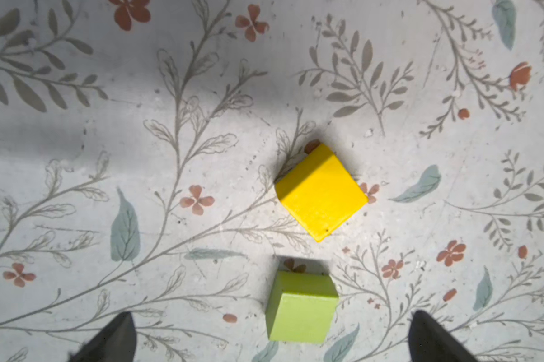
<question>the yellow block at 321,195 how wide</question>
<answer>~30 mm</answer>
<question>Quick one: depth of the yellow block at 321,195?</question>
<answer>~133 mm</answer>
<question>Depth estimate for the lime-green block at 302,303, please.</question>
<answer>~151 mm</answer>
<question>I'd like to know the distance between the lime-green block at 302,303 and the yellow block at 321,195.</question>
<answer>~55 mm</answer>
